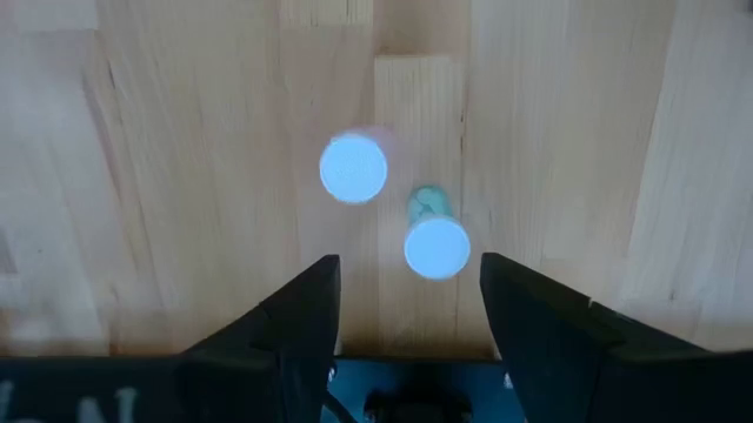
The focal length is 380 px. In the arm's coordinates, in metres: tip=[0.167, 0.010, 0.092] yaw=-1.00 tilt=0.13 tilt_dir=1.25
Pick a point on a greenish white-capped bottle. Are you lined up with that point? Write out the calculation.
Greenish white-capped bottle: pixel (435, 240)
Going straight down, the gripper lands at: (410, 229)
Gap right in the image ≈ 0.010 m
Gap up in the image ≈ -0.004 m
Image right, in the arm's axes = (cos(yaw), sin(yaw)) = (cos(-1.00), sin(-1.00)) = (0.540, -0.841)
Image up, in the arm's axes = (-sin(yaw), cos(yaw)) = (0.841, 0.540)
Move = gap right · image right + gap up · image up = 0.010 · (0.540, -0.841) + (-0.004) · (0.841, 0.540) = (0.002, -0.011) m
Goal = tip + move = (0.167, 0.010) + (0.002, -0.011) = (0.169, -0.001) m
Length of the move = √(0.002² + (-0.011)²) = 0.011 m
Lined up (within 0.02 m)? 0.011 < 0.02, so yes
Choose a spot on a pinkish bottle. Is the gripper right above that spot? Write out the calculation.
Pinkish bottle: pixel (352, 168)
Going straight down, the gripper lands at: (410, 229)
Gap right in the image ≈ -0.023 m
Gap up in the image ≈ 0.024 m
Image right, in the arm's axes = (cos(yaw), sin(yaw)) = (cos(-1.00), sin(-1.00)) = (0.540, -0.841)
Image up, in the arm's axes = (-sin(yaw), cos(yaw)) = (0.841, 0.540)
Move = gap right · image right + gap up · image up = -0.023 · (0.540, -0.841) + 0.024 · (0.841, 0.540) = (0.008, 0.032) m
Goal = tip + move = (0.167, 0.010) + (0.008, 0.032) = (0.175, 0.042) m
Length of the move = √(0.008² + 0.032²) = 0.033 m
Lined up (within 0.02 m)? 0.033 ≥ 0.02, so no
